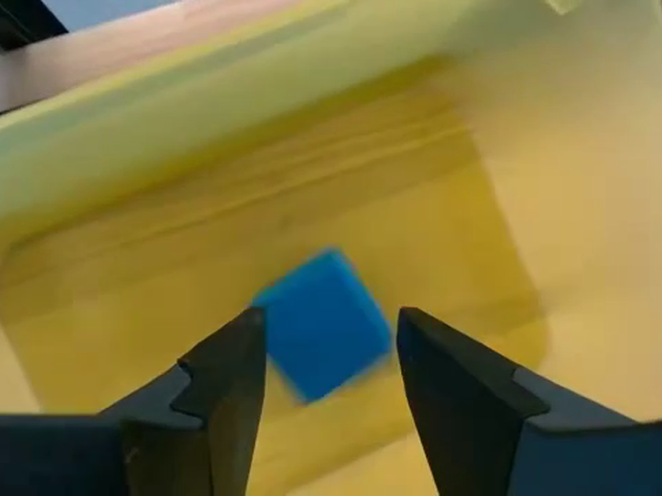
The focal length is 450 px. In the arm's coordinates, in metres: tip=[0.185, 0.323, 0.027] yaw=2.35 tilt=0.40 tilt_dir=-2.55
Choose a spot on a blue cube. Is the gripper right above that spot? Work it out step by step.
Blue cube: at (323, 327)
Where the gripper would land: (338, 328)
Offset right in the image ≈ -0.004 m
Offset up in the image ≈ 0.001 m
Image right, in the arm's axes = (cos(yaw), sin(yaw)) = (cos(2.35), sin(2.35)) = (-0.703, 0.711)
Image up, in the arm's axes = (-sin(yaw), cos(yaw)) = (-0.711, -0.703)
Move = offset right × image right + offset up × image up = -0.004 × (-0.703, 0.711) + 0.001 × (-0.711, -0.703) = (0.002, -0.004) m
New position = tip + move = (0.185, 0.323) + (0.002, -0.004) = (0.187, 0.319) m
Distance to move = √(0.002² + (-0.004)²) = 0.004 m
Lined up (within 0.02 m)? 0.004 < 0.02, so yes
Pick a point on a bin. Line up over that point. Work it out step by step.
Bin: at (545, 166)
Where the gripper would land: (338, 328)
Offset right in the image ≈ 0.078 m
Offset up in the image ≈ 0.051 m
Image right, in the arm's axes = (cos(yaw), sin(yaw)) = (cos(2.35), sin(2.35)) = (-0.703, 0.711)
Image up, in the arm's axes = (-sin(yaw), cos(yaw)) = (-0.711, -0.703)
Move = offset right × image right + offset up × image up = 0.078 × (-0.703, 0.711) + 0.051 × (-0.711, -0.703) = (-0.091, 0.020) m
New position = tip + move = (0.185, 0.323) + (-0.091, 0.020) = (0.094, 0.343) m
Distance to move = √((-0.091)² + 0.020²) = 0.093 m
Already lined up (within 0.02 m)? 0.093 ≥ 0.02, so no
